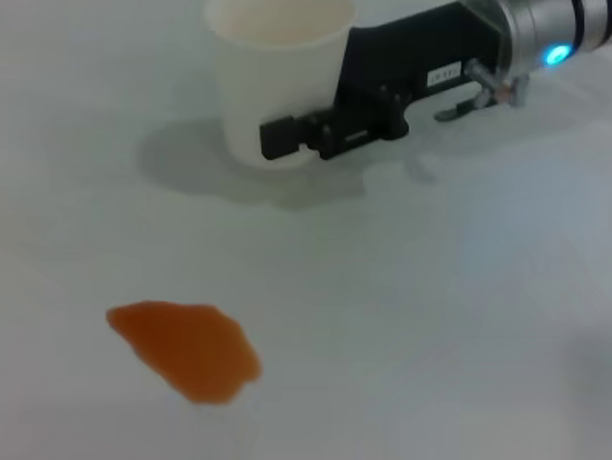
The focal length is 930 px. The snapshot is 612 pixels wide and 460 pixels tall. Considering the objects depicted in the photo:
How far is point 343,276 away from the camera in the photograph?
464 mm

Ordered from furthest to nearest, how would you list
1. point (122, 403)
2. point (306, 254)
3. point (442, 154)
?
point (442, 154), point (306, 254), point (122, 403)

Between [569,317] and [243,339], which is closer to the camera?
[243,339]

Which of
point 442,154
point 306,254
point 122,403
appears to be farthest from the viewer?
point 442,154

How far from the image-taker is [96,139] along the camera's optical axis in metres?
0.51

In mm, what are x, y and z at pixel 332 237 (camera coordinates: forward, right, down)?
(486, 14, 4)

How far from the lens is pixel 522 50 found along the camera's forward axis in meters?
0.49

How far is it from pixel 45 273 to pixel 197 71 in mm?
212

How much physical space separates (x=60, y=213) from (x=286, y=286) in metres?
0.12

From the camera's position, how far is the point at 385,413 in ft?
1.31

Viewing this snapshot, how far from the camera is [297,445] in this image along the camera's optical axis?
378 millimetres

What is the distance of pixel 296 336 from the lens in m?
0.43

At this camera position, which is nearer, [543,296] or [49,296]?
[49,296]

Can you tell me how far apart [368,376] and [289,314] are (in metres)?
0.05

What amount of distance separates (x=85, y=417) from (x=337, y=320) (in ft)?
0.42

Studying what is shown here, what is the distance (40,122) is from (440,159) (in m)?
0.23

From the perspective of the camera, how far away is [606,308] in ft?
1.60

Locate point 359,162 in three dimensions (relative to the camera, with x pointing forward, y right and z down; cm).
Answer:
(54.6, 3.1, -4.0)

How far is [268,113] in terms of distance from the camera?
1.481 ft

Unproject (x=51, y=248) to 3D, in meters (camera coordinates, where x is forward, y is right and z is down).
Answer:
(0.438, -0.120, 0.009)

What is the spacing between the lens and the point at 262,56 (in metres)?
0.43

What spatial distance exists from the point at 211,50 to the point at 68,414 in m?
0.32

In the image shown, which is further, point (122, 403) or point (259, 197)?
point (259, 197)
